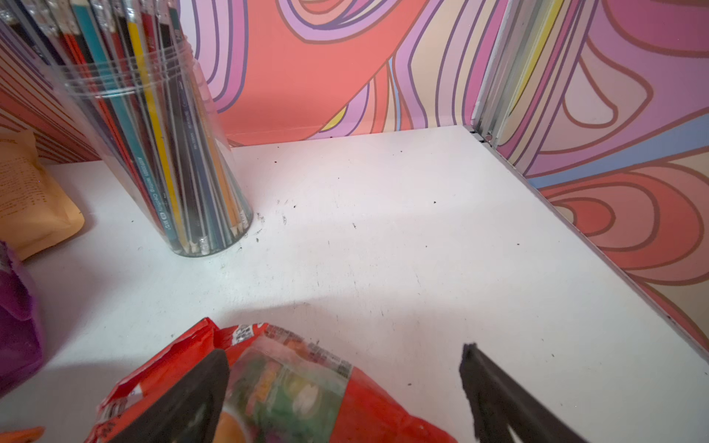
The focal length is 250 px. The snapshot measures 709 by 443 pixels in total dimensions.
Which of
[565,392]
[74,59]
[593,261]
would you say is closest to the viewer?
[74,59]

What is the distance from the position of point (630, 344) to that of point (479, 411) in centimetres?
17.2

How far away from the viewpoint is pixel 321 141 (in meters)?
0.375

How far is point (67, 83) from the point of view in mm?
138

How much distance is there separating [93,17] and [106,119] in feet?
0.168

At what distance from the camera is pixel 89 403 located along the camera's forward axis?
156 millimetres

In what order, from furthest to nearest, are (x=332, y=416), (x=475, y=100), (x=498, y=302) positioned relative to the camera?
(x=475, y=100), (x=498, y=302), (x=332, y=416)

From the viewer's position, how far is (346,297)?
198mm

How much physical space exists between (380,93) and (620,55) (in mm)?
258

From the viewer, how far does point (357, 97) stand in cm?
38.6

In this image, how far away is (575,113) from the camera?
0.948 ft

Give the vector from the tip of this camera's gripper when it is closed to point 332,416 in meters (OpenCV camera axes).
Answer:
(-0.002, 0.024, 0.006)

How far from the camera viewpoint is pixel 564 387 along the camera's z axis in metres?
0.152

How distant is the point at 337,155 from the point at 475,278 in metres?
0.225

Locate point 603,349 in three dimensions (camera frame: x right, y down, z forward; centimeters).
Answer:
(17.6, 8.0, 16.6)

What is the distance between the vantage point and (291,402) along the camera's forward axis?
0.104m

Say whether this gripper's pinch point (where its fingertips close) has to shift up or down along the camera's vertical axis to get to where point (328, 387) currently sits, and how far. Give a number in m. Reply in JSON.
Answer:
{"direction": "down", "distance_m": 0.018}

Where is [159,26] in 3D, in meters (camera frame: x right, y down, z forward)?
(-0.103, -0.104, 0.142)

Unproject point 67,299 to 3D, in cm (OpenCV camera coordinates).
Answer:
(-22.8, 6.2, 20.7)

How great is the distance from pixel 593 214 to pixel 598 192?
24 millimetres

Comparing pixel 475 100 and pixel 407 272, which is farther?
pixel 475 100

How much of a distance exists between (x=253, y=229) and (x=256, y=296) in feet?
0.247

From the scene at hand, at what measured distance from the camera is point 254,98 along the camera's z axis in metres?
0.372

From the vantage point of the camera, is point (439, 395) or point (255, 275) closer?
point (439, 395)

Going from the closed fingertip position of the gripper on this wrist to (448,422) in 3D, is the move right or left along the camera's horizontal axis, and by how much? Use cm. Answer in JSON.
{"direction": "right", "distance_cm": 6.3}

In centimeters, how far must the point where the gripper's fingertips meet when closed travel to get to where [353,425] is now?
2.7

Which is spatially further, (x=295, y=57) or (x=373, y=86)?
(x=373, y=86)
